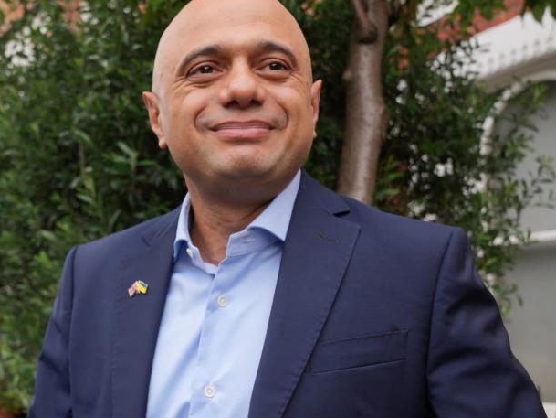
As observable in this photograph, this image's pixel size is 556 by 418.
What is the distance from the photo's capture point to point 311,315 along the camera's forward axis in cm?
178

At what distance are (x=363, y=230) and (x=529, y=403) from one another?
517mm

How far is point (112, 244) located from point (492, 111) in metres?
2.64

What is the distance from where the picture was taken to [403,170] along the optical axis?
4122 millimetres

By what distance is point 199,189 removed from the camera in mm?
1997

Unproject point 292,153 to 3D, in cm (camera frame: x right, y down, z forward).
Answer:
(3, -13, 189)

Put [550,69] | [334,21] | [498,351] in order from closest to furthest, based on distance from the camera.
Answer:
[498,351], [334,21], [550,69]

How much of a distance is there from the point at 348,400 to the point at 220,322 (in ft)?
1.15

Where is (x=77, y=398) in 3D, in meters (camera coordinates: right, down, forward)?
(-0.49, 0.46, 2.01)

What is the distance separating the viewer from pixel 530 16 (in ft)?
20.7

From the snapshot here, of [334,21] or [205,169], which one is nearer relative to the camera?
[205,169]

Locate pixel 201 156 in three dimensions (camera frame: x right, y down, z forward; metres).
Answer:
(-0.17, -0.12, 1.87)

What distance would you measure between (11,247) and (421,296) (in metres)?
2.54

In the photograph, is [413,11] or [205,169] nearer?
[205,169]

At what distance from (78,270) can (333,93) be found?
2113 mm

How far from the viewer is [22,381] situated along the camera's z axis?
3.80 metres

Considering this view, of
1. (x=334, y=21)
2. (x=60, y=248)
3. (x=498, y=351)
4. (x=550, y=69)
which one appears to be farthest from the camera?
(x=550, y=69)

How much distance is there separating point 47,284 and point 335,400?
2.22m

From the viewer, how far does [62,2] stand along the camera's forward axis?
412 centimetres

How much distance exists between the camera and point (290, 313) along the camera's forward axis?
1.79 meters

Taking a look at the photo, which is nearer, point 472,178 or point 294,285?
point 294,285

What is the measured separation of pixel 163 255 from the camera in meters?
2.08

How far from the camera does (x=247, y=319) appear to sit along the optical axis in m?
1.87
